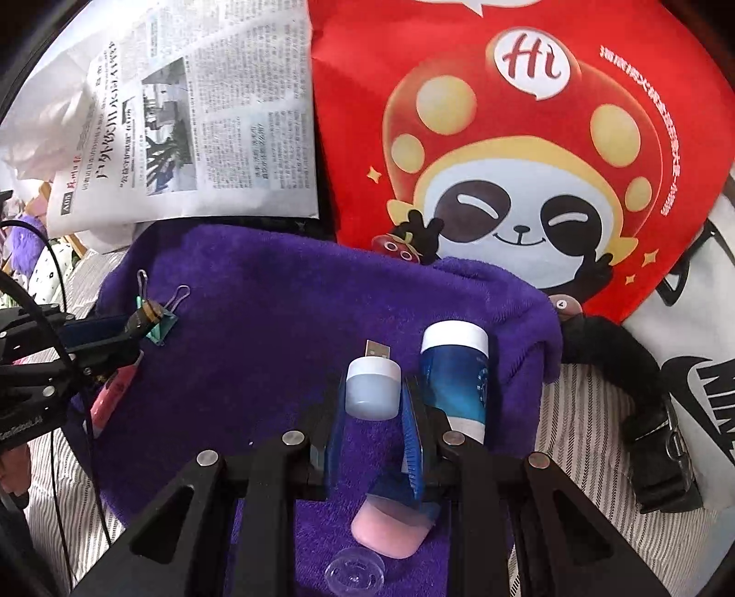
### depth of pixel [553, 325] relative to the pink eraser located at [391, 531], how much more
A. 3.0 cm
B. 1.9 cm
C. 4.9 cm
A

### How far does the white cap located at [455, 335] lie from the point of view of this shot?
A. 1.3 cm
B. 6.1 cm
C. 13.1 cm
D. 2.8 cm
C

### Of the purple towel located at [276, 312] and the red panda bag located at [528, 161], which lies nearer to the camera?
A. the red panda bag
B. the purple towel
A

### What's the as-the-crow-flies distance from the purple towel located at [276, 312] to the white cap located at [455, 335]?
A. 23.9 cm
B. 49.8 cm
C. 11.5 cm
D. 5.5 cm
C

### Tell me the distance from the camera to pixel [352, 368].
A. 11.6 cm
B. 25.0 cm
A

### Give the depth of the small white USB light located at [372, 388] relative to the camera.
A. 6.5 cm
B. 10.8 cm
B

### What's the camera depth reading for pixel [510, 328]?
A. 47.5 cm
B. 25.7 cm
C. 13.9 cm
C

